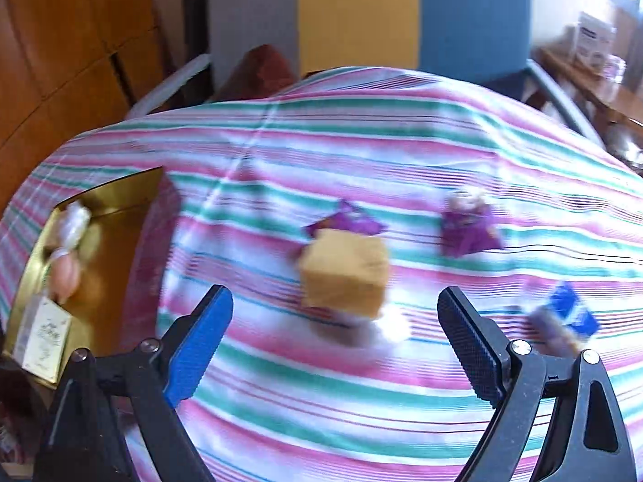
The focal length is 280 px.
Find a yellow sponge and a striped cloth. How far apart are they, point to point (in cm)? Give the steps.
Yellow sponge: pixel (342, 267), depth ≈ 18.2 cm
Striped cloth: pixel (287, 403), depth ≈ 17.6 cm
Gap in the image plane ≈ 11.9 cm
Depth gap = 18.2 − 17.6 = 0.6 cm
Total distance = √(gap in the image plane² + depth gap²) = √(11.9² + 0.6²) = 11.9 cm
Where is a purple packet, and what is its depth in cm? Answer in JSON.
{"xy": [350, 218], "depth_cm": 25.7}
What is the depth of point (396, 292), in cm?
23.9
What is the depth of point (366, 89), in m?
0.391
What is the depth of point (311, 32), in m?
0.772
